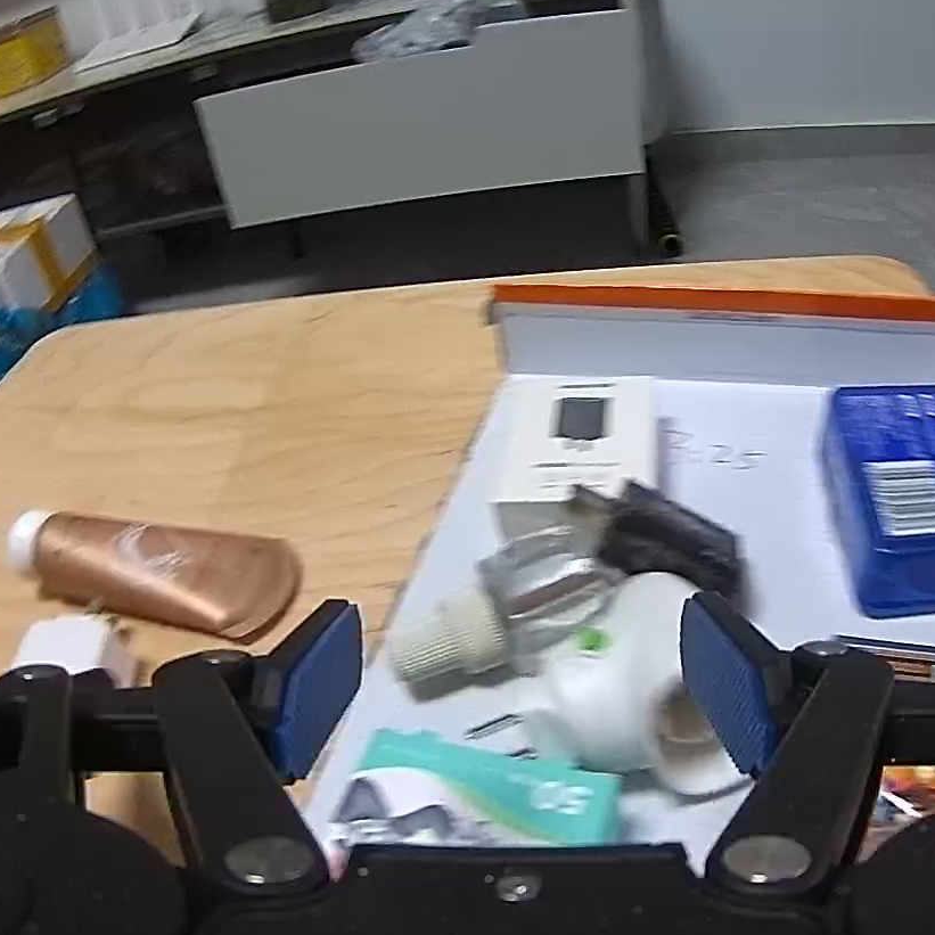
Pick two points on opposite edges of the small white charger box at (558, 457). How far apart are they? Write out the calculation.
Physical size ≈ 5.9 cm
Opposite edges: (500, 457), (658, 457)
Apparent size = 658 − 500 = 158 px
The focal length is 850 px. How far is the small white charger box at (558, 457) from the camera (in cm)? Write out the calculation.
Depth = focal length × physical size / apparent size = 850 × 5.9 / 158 = 31.7 cm
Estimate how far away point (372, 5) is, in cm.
117.1
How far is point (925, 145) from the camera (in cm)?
152.8
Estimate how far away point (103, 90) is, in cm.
115.7
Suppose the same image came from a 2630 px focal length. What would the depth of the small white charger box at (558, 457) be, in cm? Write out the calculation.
Depth = focal length × physical size / apparent size = 2630 × 5.9 / 158 = 98.2 cm
